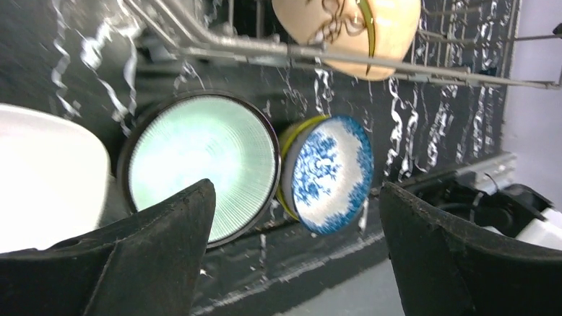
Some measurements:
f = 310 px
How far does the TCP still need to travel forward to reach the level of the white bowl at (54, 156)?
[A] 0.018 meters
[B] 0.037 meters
B

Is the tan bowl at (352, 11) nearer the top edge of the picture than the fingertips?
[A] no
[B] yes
B

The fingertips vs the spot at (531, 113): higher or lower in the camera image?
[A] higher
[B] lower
B

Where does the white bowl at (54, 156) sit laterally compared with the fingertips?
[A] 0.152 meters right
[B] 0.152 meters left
B

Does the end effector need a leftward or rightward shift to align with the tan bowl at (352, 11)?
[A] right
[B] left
A

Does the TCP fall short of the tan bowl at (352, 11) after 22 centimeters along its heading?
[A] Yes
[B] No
B

